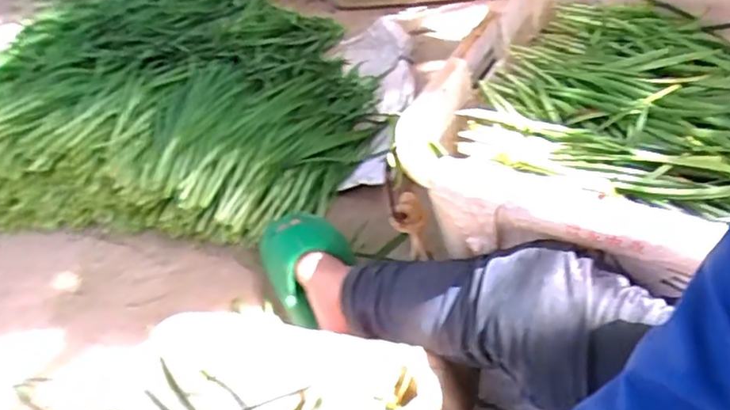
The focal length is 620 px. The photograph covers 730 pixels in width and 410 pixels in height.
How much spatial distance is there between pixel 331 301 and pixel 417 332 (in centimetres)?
18.3

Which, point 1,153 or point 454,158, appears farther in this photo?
point 1,153

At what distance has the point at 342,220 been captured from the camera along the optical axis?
107.9 cm

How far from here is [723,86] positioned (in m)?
0.651

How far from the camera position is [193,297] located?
39.41 inches

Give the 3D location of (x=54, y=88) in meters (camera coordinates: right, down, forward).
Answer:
(-0.490, -0.193, 1.082)

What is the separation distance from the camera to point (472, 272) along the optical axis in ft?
1.956

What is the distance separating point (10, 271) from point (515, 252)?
876 millimetres

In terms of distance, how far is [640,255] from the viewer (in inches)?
19.33

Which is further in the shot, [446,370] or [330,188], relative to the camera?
[330,188]

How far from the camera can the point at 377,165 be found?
105.7 centimetres

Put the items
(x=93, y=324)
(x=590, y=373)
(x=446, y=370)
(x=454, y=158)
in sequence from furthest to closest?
(x=93, y=324) > (x=446, y=370) > (x=454, y=158) > (x=590, y=373)

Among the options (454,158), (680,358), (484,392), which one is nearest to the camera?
(680,358)

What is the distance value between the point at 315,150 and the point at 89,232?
38.8cm

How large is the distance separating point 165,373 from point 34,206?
1.726ft

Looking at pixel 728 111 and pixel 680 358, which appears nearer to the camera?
pixel 680 358

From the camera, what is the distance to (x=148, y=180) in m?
0.978

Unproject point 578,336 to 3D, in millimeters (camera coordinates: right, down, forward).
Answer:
(169, 105, 480)

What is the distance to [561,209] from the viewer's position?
509 mm

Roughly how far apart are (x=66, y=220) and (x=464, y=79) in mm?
751

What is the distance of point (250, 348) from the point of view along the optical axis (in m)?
0.711

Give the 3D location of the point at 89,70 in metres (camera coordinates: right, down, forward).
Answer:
(-0.448, -0.229, 1.105)

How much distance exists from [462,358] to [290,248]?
34.6 cm
